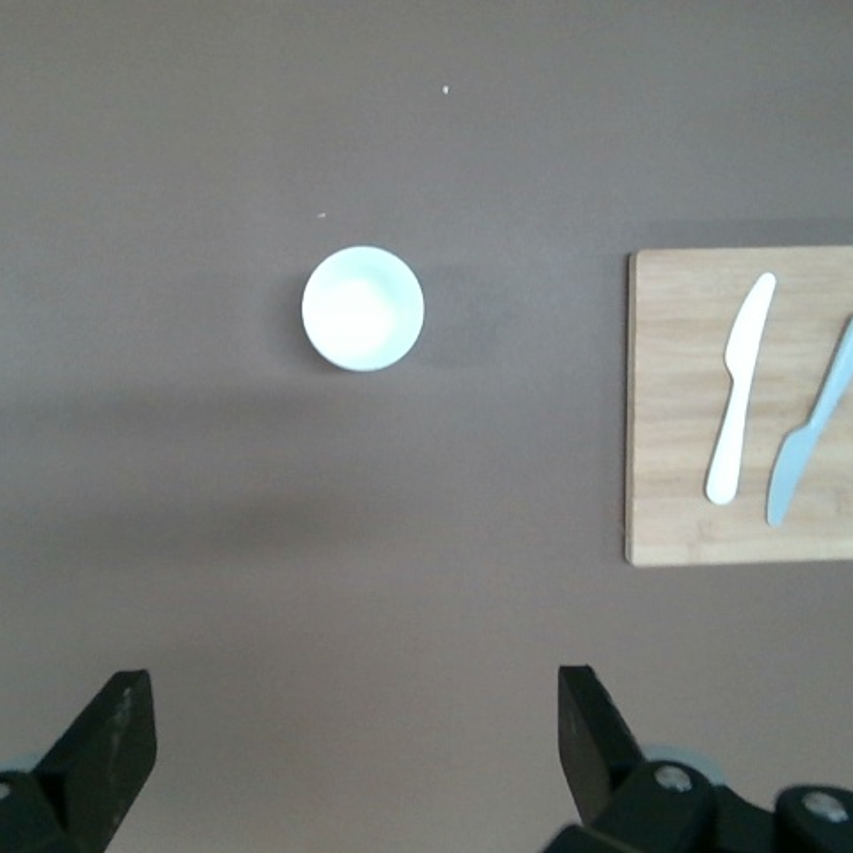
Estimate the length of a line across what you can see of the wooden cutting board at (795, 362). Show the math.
Physical span ≈ 23.7 cm
Endpoints: (795, 247), (795, 558)
Apparent span = 558 - 247 = 311 px
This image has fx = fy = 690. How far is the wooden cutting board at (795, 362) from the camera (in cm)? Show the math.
Depth = focal length * physical span / apparent span = 690 * 23.7 / 311 = 52.6 cm
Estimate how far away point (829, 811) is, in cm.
9.3
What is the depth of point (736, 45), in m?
0.496
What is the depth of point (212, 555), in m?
0.531
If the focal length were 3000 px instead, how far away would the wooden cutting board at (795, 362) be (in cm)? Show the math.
Depth = focal length * physical span / apparent span = 3000 * 23.7 / 311 = 228.6 cm
